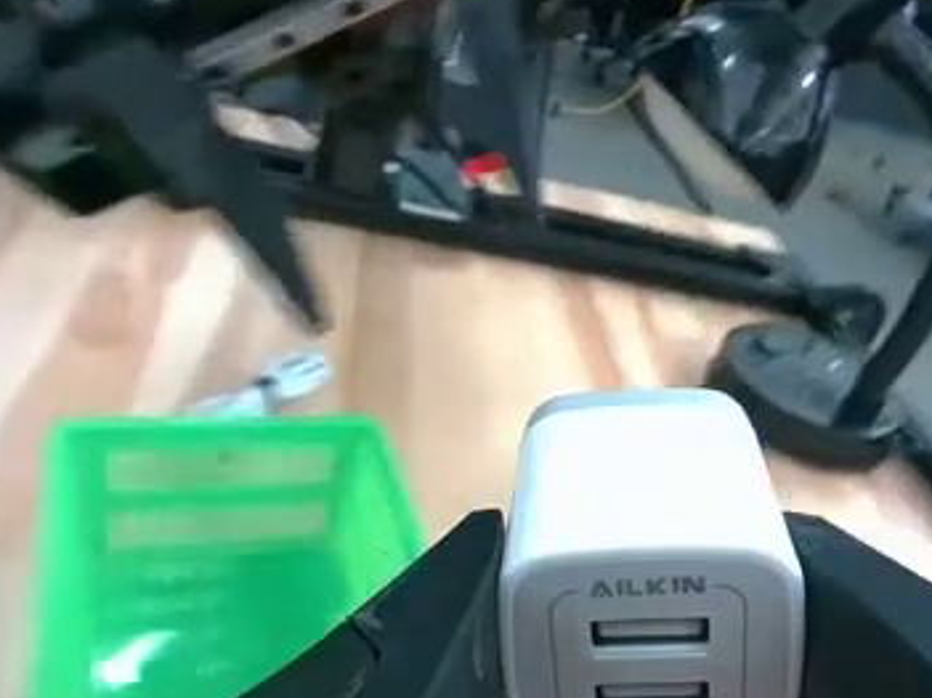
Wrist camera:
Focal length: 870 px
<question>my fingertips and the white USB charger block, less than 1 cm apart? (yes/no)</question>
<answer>no</answer>
